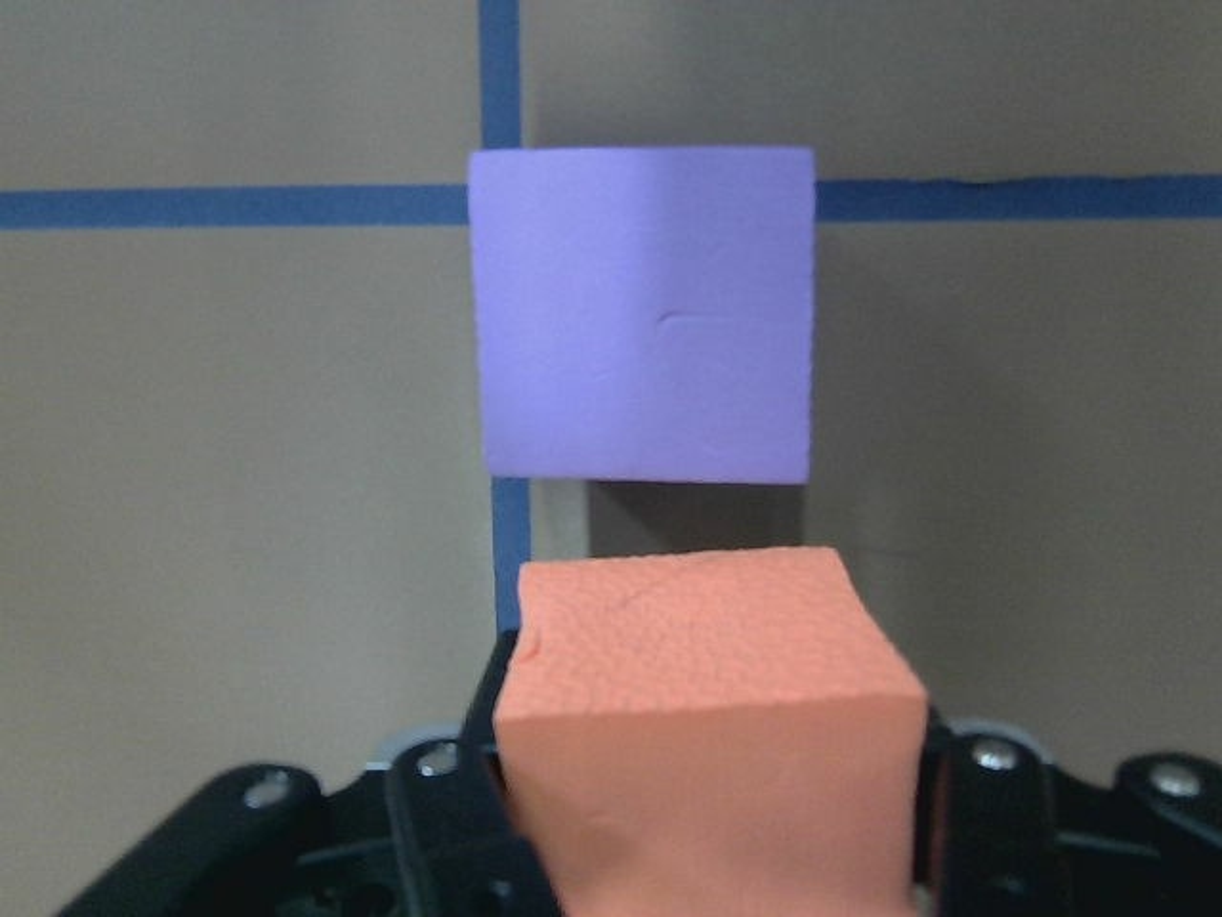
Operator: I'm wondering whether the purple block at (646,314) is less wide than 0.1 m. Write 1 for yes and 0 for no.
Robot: 1
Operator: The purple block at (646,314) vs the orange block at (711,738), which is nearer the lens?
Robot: The orange block is closer to the camera.
